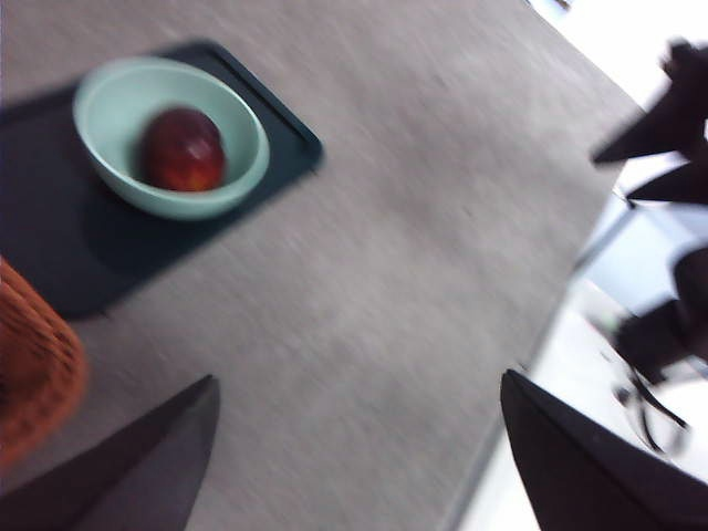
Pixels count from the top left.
* **Euclidean distance to the basket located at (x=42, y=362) from fingertips:** 19.8 cm
* **distance from camera to the apple:** 34.3 cm
* **the teal bowl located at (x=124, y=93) vert. offset from the gripper's centerline, wrist cam:** up: 6.0 cm
* **left/right shift for the teal bowl:** left: 17.3 cm
* **the apple L/R of the fingertips:** left
* **Up or down in image to aim the gripper at the apple:** up
* **forward gripper travel left to the teal bowl:** 28.1 cm
